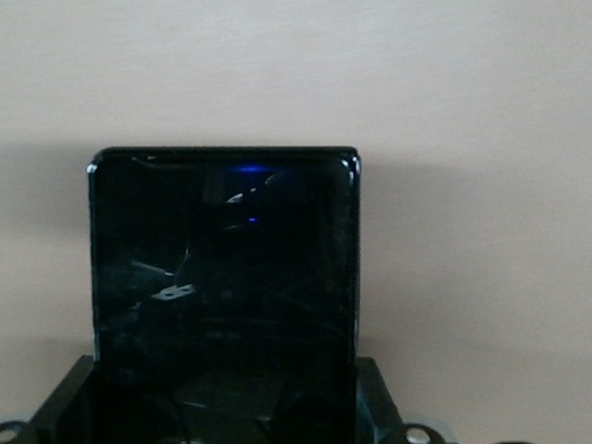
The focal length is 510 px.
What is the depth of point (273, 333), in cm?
13.0
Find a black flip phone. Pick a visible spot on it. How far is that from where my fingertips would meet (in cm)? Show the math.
Where the fingertips would meet: pixel (226, 376), depth ≈ 16.4 cm
Black flip phone: pixel (223, 247), depth ≈ 12.8 cm
Forward = object depth − fingertip depth = 12.8 − 16.4 = -3.6 cm
Right of the fingertips ≈ 0.2 cm
Down from the fingertips ≈ -4.6 cm
Straight-line distance = √(forward² + right² + down²) = √((-3.6)² + 0.2² + (-4.6)²) = 5.8 cm
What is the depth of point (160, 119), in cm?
16.8
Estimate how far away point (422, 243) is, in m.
0.17
